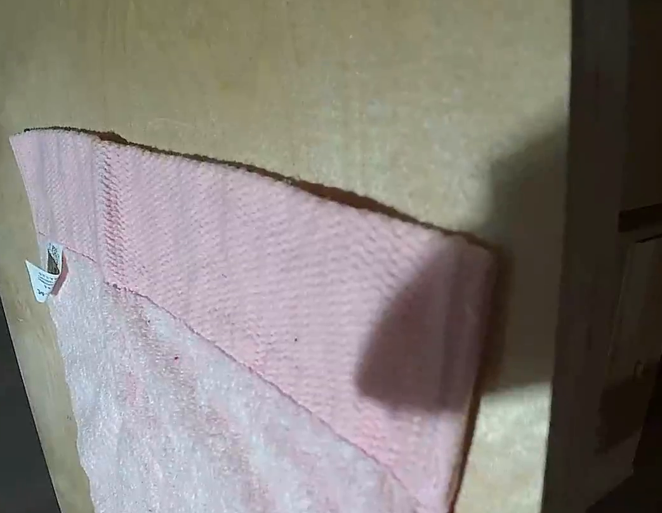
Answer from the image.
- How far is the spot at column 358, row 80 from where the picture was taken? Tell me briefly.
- From the viewpoint of this photo, the spot at column 358, row 80 is 133 mm away.
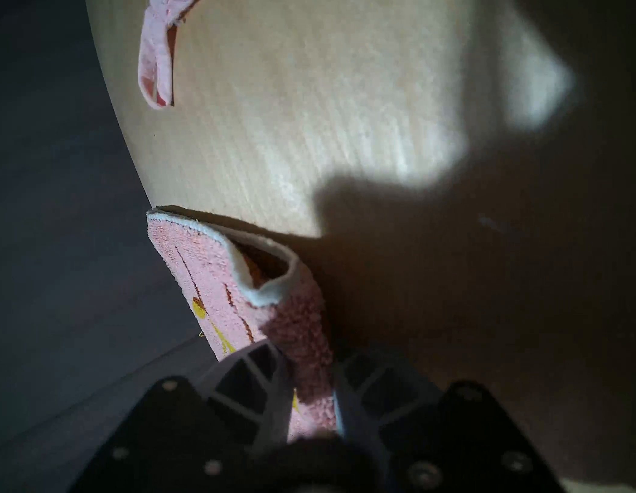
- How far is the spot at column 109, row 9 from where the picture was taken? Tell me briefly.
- From the viewpoint of this photo, the spot at column 109, row 9 is 163 mm away.
